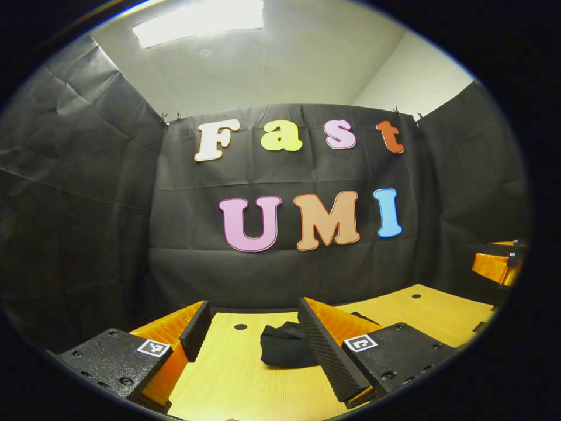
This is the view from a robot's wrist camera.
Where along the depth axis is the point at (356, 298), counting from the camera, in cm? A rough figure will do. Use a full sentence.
The point at (356, 298) sits 79 centimeters from the camera.

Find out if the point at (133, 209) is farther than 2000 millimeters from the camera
No.

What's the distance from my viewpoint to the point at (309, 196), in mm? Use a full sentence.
The point at (309, 196) appears at a camera distance of 879 millimeters.

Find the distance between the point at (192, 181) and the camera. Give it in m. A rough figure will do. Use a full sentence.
Seen from the camera, the point at (192, 181) lies at a depth of 0.91 meters.

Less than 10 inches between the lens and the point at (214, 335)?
No.

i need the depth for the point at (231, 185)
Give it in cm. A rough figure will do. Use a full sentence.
In camera coordinates, the point at (231, 185) has a depth of 90 centimeters.

